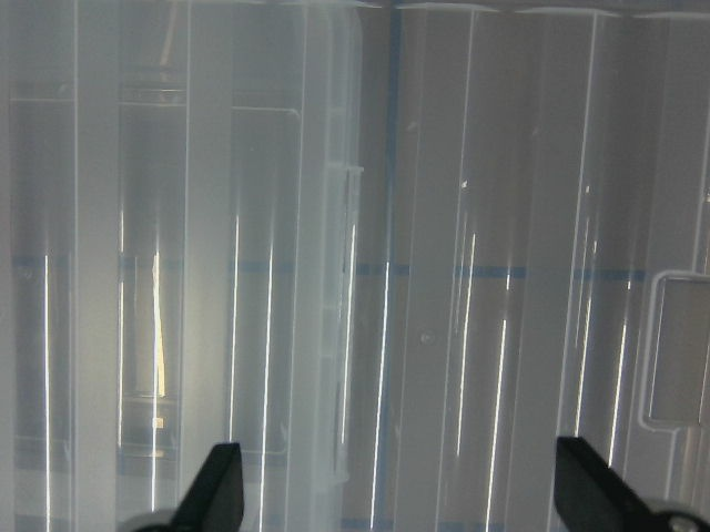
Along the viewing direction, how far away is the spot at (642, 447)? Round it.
Looks like 47 cm.
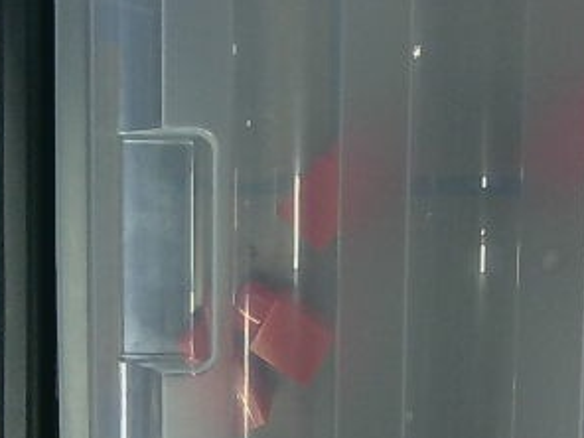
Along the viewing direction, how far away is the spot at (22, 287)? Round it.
Looks like 31 cm.
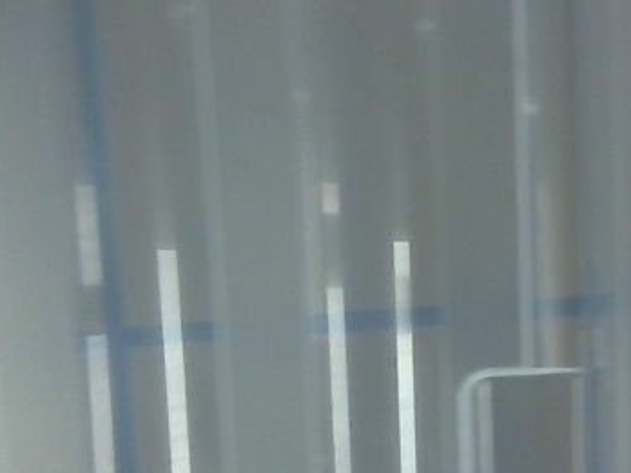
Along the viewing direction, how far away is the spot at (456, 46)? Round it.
Looks like 40 cm.
